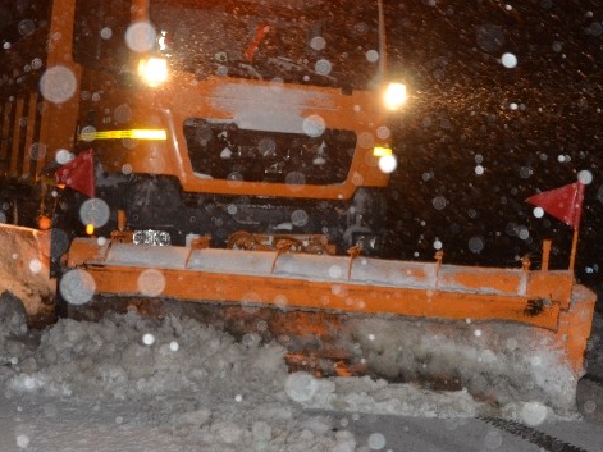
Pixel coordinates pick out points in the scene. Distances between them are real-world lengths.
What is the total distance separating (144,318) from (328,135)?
224 centimetres

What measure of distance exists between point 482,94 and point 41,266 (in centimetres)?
1778

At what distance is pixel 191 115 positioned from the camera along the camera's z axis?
7945mm

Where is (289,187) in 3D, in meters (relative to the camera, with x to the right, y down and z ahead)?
(-0.09, -0.30, 8.24)

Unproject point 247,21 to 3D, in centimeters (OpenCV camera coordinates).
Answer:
(-41, -159, 818)

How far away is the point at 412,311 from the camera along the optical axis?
6876 millimetres

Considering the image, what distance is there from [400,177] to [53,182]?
45.1ft

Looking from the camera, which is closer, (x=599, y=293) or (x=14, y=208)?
(x=14, y=208)

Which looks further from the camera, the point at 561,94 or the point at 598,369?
the point at 561,94

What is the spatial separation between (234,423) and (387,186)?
145 inches

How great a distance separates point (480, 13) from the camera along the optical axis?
81.0ft

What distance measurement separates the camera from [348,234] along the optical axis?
851 cm

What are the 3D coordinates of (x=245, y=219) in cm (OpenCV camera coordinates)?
(-44, -5, 820)

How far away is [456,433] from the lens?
242 inches

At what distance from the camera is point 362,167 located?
8.47 meters

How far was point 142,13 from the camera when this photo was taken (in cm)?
790

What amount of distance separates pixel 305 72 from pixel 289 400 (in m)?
2.89

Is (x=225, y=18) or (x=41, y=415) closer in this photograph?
(x=41, y=415)

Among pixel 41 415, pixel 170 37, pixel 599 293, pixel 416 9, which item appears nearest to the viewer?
pixel 41 415

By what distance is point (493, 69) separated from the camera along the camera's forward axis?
25092 mm

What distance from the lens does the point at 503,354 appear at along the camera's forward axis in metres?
6.89

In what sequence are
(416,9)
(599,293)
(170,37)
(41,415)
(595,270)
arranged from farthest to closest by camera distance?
(416,9) → (595,270) → (599,293) → (170,37) → (41,415)

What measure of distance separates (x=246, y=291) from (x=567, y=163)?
1749cm
